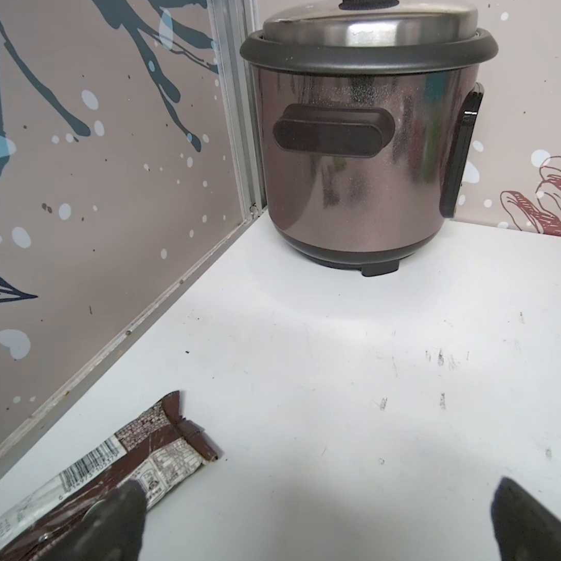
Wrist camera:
1. Is the separation between the lid at x=357, y=20 and the tool tip below 17 cm? True or false?
false
